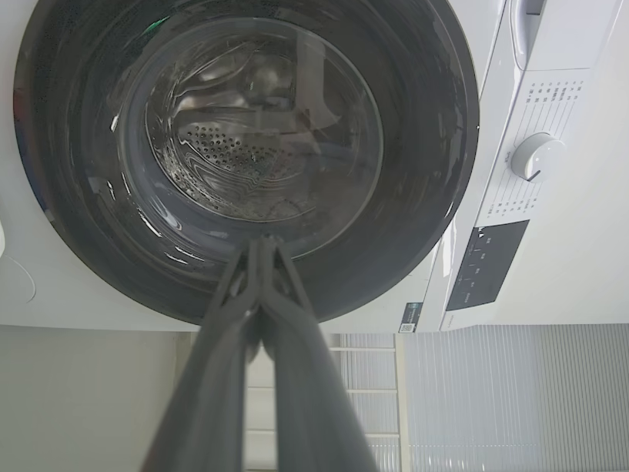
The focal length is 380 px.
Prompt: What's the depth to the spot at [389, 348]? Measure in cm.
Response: 208.3 cm

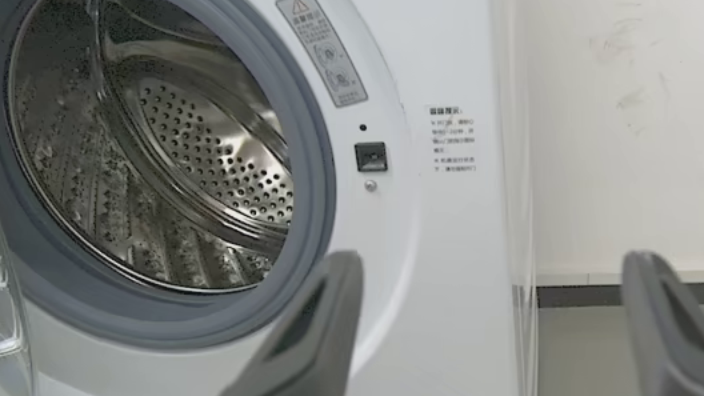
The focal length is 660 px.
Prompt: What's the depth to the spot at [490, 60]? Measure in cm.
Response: 42.0 cm

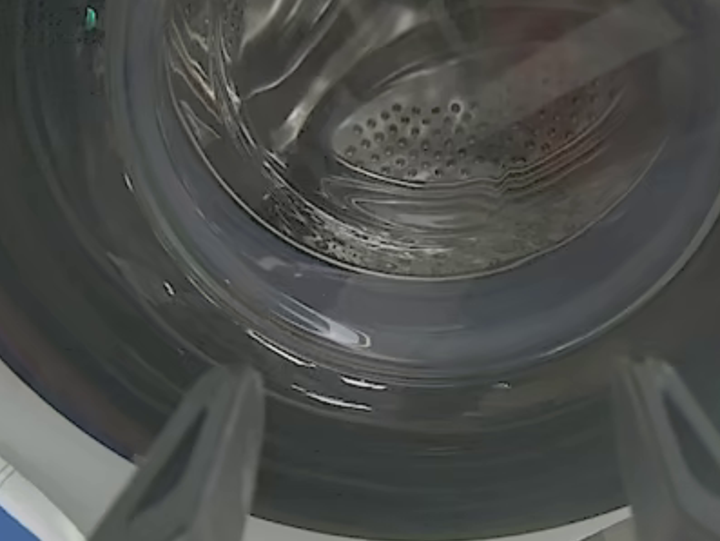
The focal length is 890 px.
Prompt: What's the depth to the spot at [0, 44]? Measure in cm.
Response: 41.6 cm

